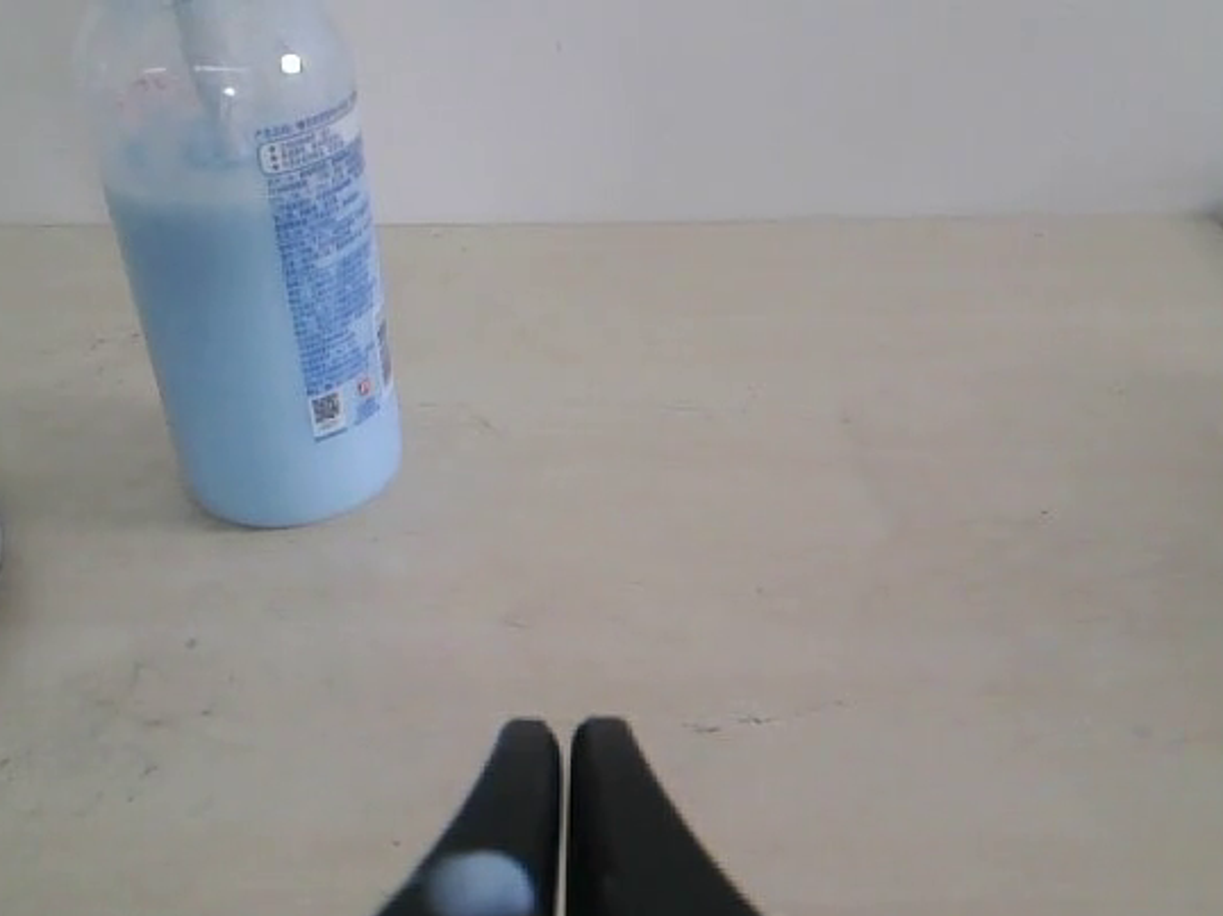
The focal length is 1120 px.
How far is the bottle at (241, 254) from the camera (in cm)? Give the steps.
Physical size ≈ 8.2 cm
Edges: (129, 276), (375, 229)
Size in the image = √((375 − 129)² + (276 − 229)²) = 250 px
Depth = focal length × physical size ÷ size in the image = 1120 × 8.2 ÷ 250 = 36.7 cm
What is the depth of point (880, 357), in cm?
52.2
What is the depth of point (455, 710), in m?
0.348
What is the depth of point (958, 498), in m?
0.432
